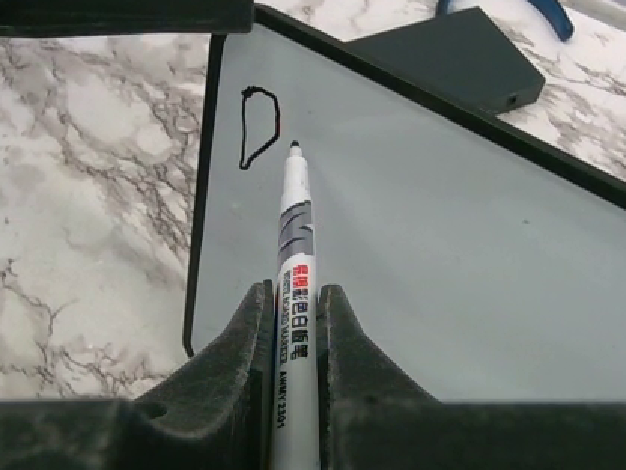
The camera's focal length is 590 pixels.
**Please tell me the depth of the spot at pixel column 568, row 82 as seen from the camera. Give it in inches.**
19.2

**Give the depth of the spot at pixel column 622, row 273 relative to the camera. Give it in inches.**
6.7

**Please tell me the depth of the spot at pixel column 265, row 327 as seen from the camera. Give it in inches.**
4.6

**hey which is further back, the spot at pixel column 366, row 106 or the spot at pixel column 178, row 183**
spot at pixel column 178, row 183

